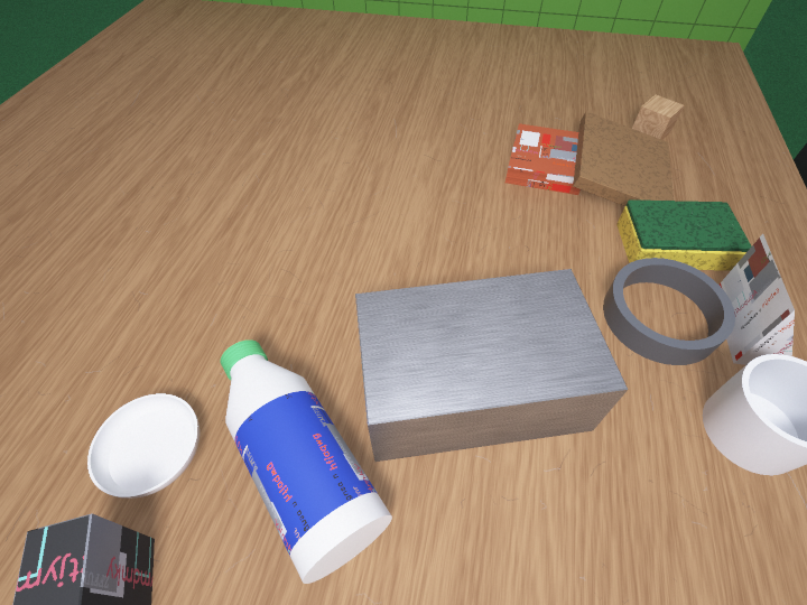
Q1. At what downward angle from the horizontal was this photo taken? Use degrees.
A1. 53

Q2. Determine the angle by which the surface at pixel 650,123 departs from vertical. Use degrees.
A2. 0

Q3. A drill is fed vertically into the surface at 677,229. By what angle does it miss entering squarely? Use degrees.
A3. 0

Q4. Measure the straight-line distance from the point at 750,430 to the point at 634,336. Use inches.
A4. 3.7

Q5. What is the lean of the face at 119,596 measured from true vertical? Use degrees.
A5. 0

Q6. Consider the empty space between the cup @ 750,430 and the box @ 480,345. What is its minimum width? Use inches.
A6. 3.1

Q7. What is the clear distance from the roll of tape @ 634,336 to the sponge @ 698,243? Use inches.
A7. 0.3

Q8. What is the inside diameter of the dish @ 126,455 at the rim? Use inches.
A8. 2.7

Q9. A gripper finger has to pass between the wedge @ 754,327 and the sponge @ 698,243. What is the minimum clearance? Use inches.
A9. 0.9

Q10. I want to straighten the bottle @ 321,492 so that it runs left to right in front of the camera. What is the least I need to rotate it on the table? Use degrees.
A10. 55

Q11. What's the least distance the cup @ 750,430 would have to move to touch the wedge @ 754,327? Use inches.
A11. 0.9

